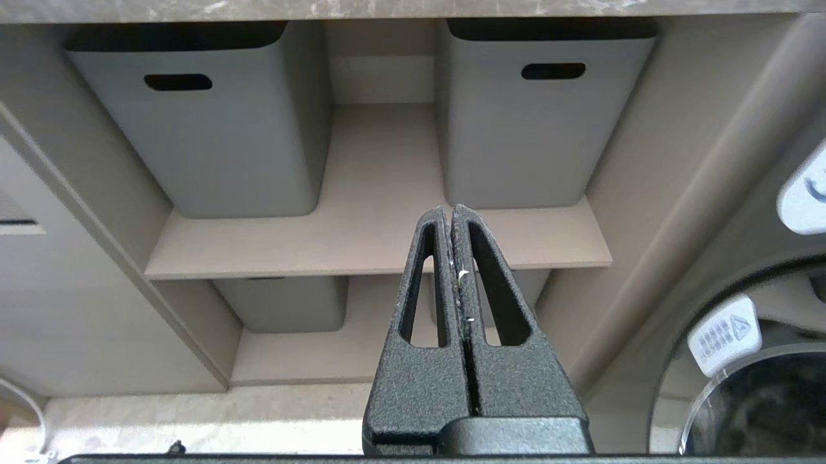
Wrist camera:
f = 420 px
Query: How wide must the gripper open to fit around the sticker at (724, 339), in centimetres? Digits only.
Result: 5.0
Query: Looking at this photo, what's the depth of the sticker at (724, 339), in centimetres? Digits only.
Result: 40.0
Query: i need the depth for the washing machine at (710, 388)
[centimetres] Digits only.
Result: 41.6
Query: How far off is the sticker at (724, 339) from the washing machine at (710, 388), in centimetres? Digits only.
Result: 5.6
